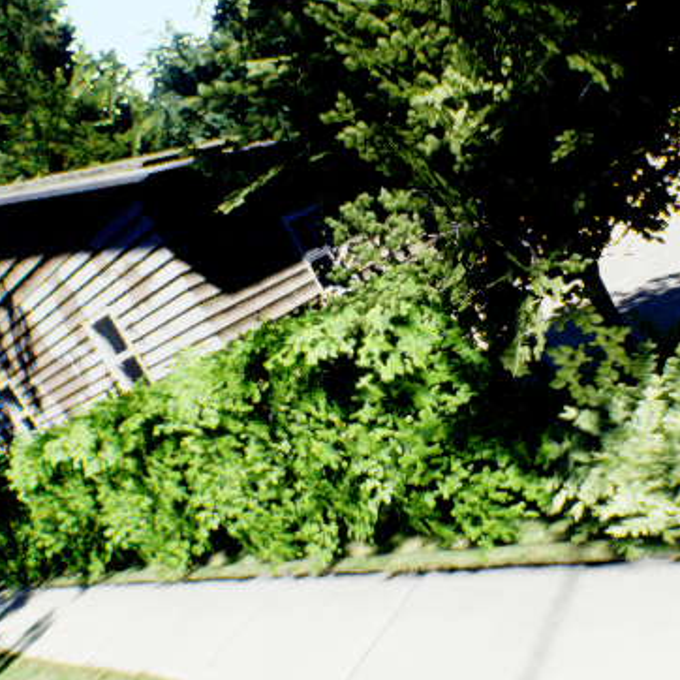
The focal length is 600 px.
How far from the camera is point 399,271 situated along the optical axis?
2779 millimetres

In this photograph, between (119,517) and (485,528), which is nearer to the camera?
(485,528)

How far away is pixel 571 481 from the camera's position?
12.8 feet

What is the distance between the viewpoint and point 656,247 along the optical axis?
1043 cm

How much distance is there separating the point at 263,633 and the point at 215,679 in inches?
17.8

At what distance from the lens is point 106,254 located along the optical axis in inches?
370

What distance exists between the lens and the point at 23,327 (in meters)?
12.2

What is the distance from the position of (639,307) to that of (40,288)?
32.1ft

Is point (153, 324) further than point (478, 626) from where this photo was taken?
Yes

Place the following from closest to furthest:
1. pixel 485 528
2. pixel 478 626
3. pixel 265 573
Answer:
pixel 478 626 → pixel 485 528 → pixel 265 573

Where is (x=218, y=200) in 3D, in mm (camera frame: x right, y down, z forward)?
(-1729, -2122, 9161)

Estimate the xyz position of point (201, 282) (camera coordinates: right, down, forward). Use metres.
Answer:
(-1.83, -0.83, 8.64)

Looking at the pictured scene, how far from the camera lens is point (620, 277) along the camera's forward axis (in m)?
9.84

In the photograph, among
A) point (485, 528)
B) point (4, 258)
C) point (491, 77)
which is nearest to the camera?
point (491, 77)

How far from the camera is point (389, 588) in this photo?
15.7 feet

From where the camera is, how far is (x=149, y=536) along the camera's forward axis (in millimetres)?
7819

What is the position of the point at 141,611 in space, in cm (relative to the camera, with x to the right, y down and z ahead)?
(-212, 297, 739)

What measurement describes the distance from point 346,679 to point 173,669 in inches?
85.5

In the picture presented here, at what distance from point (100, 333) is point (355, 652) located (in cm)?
802

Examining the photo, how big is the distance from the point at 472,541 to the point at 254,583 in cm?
249

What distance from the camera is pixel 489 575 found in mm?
4202

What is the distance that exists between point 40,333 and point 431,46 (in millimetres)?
10681

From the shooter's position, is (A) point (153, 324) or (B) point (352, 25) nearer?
(B) point (352, 25)
